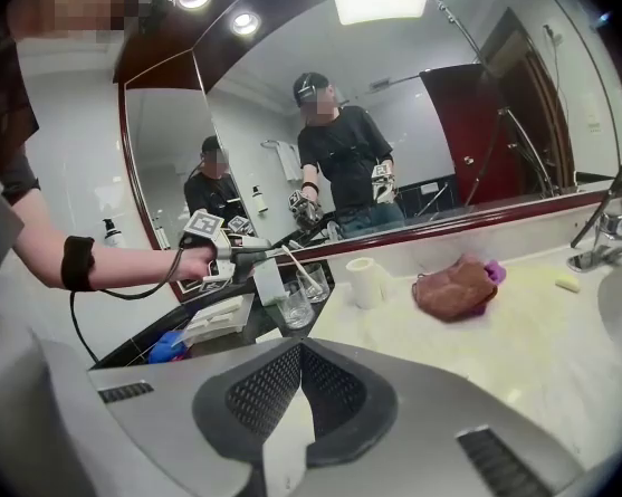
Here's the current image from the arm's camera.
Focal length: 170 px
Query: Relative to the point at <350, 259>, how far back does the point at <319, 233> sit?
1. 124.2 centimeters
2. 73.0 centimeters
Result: 1. 124.2 centimeters
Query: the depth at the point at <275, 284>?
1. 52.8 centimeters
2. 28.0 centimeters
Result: 1. 52.8 centimeters
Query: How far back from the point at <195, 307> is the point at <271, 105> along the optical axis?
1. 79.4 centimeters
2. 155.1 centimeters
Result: 1. 79.4 centimeters
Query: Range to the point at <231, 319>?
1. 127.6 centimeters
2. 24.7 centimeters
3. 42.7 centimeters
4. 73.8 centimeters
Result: 3. 42.7 centimeters
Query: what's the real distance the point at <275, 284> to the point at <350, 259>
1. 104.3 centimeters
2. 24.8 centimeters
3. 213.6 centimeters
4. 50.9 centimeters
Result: 2. 24.8 centimeters
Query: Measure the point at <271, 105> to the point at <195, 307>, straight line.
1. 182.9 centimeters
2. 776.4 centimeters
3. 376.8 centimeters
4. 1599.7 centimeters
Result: 1. 182.9 centimeters
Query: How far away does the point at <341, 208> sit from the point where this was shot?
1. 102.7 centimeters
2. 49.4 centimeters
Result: 1. 102.7 centimeters
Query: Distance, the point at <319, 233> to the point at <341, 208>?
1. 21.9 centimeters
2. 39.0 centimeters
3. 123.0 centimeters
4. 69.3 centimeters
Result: 4. 69.3 centimeters
